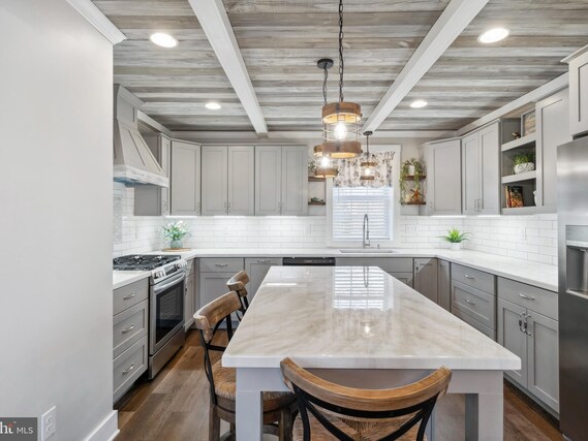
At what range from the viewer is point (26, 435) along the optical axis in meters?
1.41

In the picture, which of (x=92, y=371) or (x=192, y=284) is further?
(x=192, y=284)

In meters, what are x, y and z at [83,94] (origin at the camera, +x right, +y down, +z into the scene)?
(-1.15, -0.69, 1.80)

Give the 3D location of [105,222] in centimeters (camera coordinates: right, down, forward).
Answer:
(-115, 1, 203)

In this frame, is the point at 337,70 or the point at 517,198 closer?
the point at 337,70

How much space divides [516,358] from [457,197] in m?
3.42

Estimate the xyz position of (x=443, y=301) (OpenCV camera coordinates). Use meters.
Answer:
(1.74, 0.94, 3.80)

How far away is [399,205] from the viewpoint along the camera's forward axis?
4.62 meters

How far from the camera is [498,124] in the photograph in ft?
11.0

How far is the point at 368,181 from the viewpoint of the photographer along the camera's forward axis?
15.1 ft

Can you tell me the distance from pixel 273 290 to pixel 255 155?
2728mm

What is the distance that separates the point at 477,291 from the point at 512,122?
1.77 meters

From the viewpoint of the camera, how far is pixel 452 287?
3648 millimetres

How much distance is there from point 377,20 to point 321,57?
55 centimetres

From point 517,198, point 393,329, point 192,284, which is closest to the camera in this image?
point 393,329

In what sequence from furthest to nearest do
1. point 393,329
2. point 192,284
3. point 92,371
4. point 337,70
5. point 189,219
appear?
point 189,219 > point 192,284 > point 337,70 > point 92,371 > point 393,329

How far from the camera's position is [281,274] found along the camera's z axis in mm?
2555

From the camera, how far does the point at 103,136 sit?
6.61 feet

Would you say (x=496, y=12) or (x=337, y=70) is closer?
(x=496, y=12)

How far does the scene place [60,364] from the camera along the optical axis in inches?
63.4

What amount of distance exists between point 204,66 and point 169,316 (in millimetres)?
2263

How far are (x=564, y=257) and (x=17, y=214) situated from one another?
9.15 ft

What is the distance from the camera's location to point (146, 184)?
3485 millimetres
